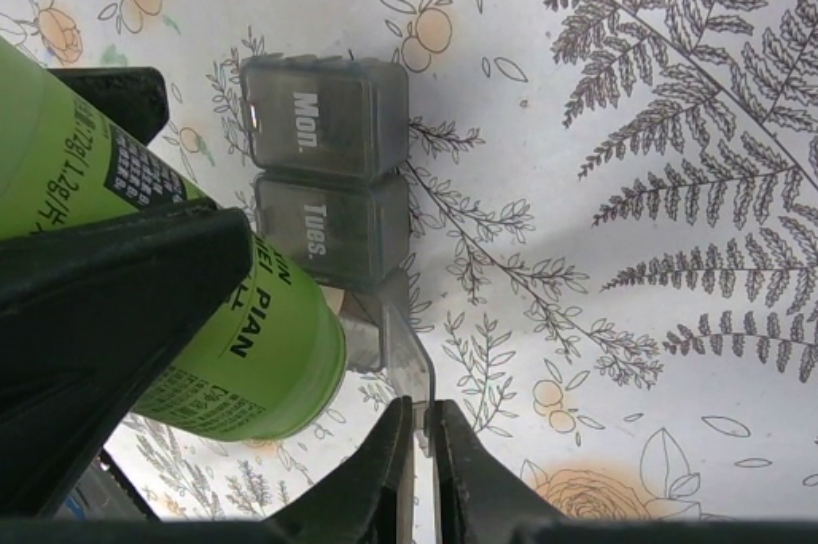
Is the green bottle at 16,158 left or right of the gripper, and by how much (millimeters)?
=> left 59
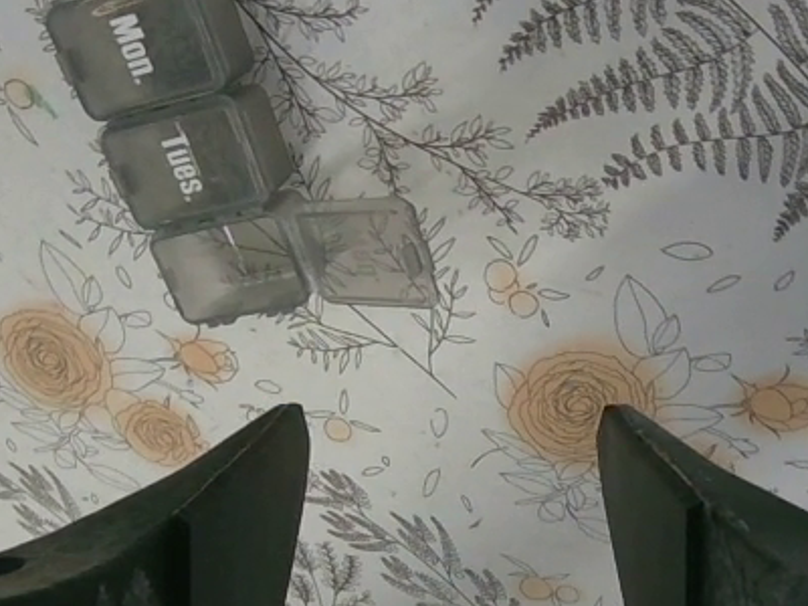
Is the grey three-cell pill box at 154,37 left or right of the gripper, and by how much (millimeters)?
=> left 66
